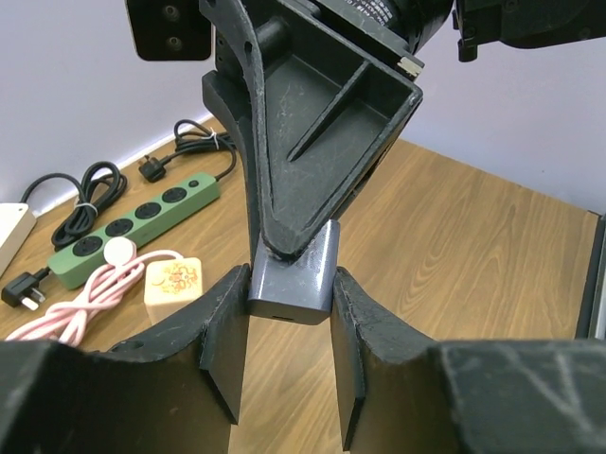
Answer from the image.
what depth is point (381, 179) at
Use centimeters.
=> Somewhere near 64.0 centimeters.
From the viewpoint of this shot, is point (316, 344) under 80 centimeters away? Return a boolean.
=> True
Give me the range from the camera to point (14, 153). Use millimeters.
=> Estimated at 505 millimeters.
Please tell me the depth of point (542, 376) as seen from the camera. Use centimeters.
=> 3.2 centimeters.
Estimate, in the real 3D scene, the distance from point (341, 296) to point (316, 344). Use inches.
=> About 13.2 inches.
